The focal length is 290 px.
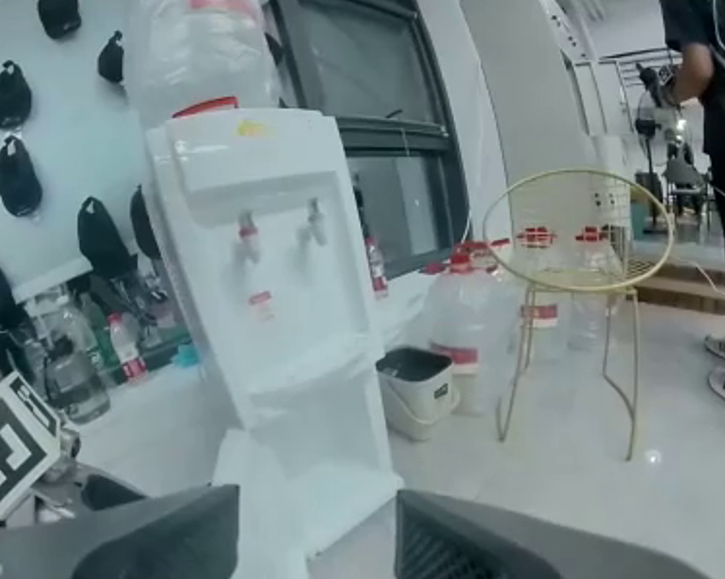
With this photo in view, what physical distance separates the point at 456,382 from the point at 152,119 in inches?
39.65

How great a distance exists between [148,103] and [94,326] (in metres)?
0.697

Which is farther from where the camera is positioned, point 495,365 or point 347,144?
point 347,144

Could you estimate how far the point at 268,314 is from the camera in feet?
1.435

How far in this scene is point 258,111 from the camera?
0.393m

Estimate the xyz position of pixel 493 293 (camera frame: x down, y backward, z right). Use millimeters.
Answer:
(3, -851, 382)

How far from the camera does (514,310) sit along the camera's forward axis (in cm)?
92.8

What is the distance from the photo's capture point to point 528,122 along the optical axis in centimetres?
135.7

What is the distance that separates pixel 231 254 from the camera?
0.383 m

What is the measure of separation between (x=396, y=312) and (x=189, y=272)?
31.38 inches

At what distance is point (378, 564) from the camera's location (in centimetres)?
45.2

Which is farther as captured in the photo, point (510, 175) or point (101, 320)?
point (510, 175)

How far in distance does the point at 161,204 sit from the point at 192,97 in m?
0.222

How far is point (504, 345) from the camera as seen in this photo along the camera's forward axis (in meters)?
0.912

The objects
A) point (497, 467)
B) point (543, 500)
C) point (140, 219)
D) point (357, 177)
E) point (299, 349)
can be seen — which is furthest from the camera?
point (357, 177)

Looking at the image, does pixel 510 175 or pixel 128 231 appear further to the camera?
pixel 510 175

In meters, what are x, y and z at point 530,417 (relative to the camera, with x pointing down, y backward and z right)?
(0.383, -0.838, 0.551)

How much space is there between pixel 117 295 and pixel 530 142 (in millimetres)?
1892

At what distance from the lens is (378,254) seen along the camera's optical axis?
110.0 cm

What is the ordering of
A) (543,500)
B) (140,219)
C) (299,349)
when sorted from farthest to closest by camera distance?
(140,219), (543,500), (299,349)

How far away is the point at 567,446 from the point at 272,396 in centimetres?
82.3

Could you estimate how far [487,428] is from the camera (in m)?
0.832

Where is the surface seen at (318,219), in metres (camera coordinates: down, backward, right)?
(-0.106, -0.445, -0.064)
